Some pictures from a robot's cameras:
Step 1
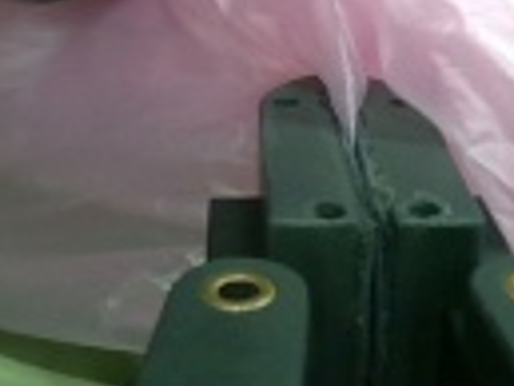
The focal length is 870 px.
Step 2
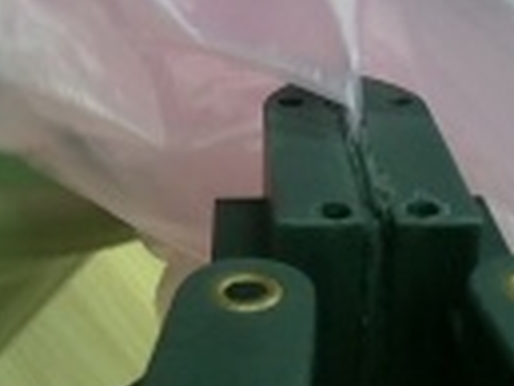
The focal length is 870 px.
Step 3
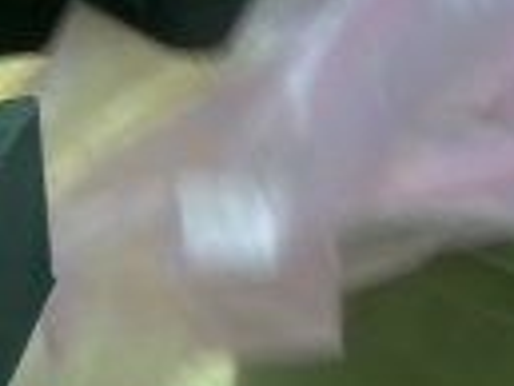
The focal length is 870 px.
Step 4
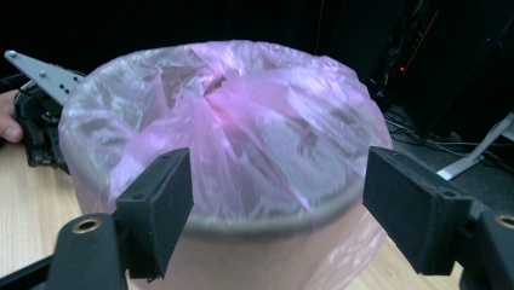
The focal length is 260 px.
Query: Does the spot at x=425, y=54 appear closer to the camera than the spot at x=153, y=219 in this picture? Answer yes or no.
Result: No
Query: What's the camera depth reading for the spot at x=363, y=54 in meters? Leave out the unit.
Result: 1.495
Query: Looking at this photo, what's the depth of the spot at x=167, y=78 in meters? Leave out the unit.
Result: 0.222
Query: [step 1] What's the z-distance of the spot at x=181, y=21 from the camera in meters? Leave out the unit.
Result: 0.113
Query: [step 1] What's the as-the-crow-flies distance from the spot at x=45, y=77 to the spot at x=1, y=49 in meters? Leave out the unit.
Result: 0.007
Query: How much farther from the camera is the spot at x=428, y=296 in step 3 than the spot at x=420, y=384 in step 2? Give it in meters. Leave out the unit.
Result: 0.140
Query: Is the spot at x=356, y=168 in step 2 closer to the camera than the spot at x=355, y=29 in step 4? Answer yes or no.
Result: Yes
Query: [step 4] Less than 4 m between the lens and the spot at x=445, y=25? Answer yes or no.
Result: Yes
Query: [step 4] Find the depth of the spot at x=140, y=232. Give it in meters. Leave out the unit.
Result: 0.067
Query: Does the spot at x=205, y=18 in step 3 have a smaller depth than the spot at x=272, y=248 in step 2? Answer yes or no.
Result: No
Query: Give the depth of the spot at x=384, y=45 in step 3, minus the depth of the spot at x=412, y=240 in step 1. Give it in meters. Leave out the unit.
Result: 0.071
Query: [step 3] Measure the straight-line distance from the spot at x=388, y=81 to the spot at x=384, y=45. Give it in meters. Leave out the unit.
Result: 0.007
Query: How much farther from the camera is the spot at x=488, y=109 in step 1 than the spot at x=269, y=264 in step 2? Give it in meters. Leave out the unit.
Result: 0.035
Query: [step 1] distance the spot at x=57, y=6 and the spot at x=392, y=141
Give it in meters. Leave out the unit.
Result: 0.052
